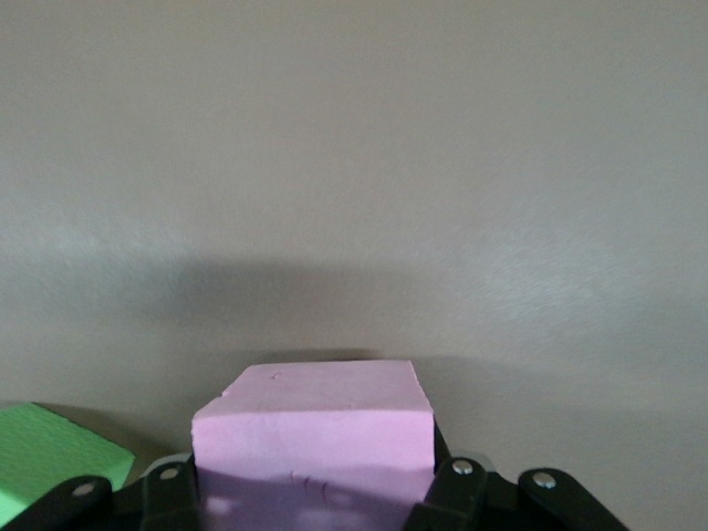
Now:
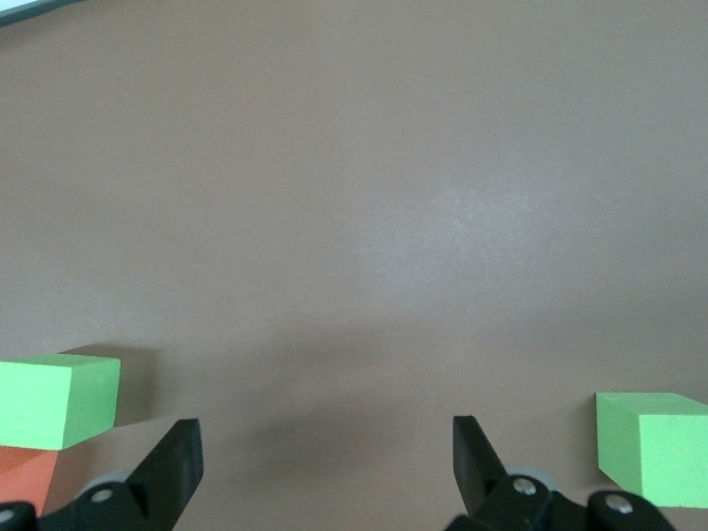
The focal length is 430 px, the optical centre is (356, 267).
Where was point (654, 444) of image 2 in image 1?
out of view
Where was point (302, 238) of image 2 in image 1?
[519, 375]
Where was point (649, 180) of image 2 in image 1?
out of view
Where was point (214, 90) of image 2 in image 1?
[455, 61]
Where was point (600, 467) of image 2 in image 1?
out of view
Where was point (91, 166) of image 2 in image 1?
[199, 111]
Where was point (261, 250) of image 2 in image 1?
[440, 368]
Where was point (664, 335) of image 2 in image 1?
out of view
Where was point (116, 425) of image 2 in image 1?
out of view
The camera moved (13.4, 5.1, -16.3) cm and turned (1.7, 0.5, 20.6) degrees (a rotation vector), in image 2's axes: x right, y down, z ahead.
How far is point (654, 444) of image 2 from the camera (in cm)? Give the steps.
Same point in image 1: out of view, so can't triangulate
Depth ≈ 27.8 cm
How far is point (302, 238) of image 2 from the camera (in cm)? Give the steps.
Same point in image 1: (519, 375)
Lens distortion: small
Without the rotation = (519, 375) rotated by (-1.7, -0.5, -20.6) degrees = (546, 324)
Parallax in x = 546 - 302 = 244 px
Pixels from centre = 546 - 356 = 190 px
Depth = (focal length * move right - pixels from centre * move ahead) / parallax = (430 * 13.4 - 190 * (-16.3)) / 244 = (5762 - (-3097)) / 244 = 8859 / 244 = 36.3 cm
